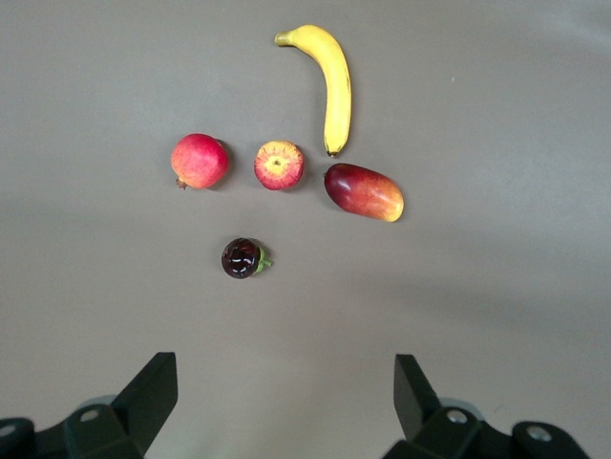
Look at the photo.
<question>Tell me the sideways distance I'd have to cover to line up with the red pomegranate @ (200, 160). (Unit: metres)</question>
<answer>Left: 0.142 m</answer>
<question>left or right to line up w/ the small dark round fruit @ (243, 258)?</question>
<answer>Left</answer>
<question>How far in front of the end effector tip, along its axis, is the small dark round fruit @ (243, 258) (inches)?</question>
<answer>15.4 in</answer>
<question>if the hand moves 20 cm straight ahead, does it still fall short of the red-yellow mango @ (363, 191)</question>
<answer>Yes</answer>
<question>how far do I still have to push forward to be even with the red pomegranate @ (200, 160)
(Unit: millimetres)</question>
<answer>364 mm</answer>
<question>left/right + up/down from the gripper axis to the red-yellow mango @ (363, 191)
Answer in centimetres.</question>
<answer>Right: 8.6 cm, up: 8.9 cm</answer>
